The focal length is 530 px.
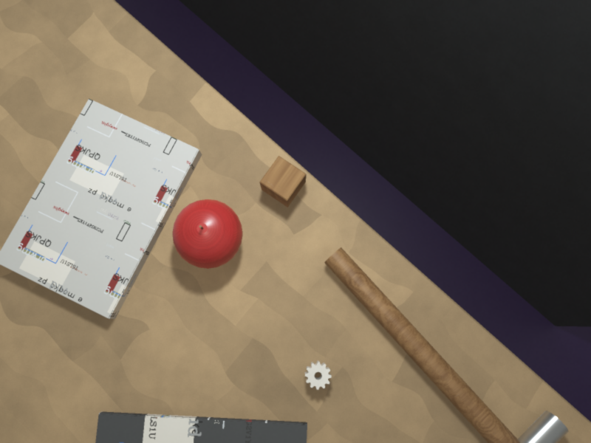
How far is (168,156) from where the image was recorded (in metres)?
0.589

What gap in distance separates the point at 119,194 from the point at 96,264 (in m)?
0.079

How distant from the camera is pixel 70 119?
2.029ft

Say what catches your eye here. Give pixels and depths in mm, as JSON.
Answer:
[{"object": "gear", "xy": [320, 379], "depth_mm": 544}]

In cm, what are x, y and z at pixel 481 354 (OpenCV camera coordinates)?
(19.8, 14.2, 56.7)

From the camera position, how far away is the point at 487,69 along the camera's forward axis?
32.25 inches

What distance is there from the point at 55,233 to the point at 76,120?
12.9 cm

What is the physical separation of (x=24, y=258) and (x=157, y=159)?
0.176 meters

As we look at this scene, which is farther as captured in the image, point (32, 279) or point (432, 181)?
point (432, 181)

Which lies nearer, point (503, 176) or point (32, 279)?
point (32, 279)

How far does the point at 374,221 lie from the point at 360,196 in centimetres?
8.6

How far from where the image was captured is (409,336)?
546 millimetres

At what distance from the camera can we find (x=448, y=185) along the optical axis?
127.1 cm

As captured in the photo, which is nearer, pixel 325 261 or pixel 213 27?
pixel 325 261

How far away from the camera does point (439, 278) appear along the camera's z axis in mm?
1512

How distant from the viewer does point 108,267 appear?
1.859 ft

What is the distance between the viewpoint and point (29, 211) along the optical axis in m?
0.578

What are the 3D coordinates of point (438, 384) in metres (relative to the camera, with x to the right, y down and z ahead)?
(0.146, 0.166, 0.543)
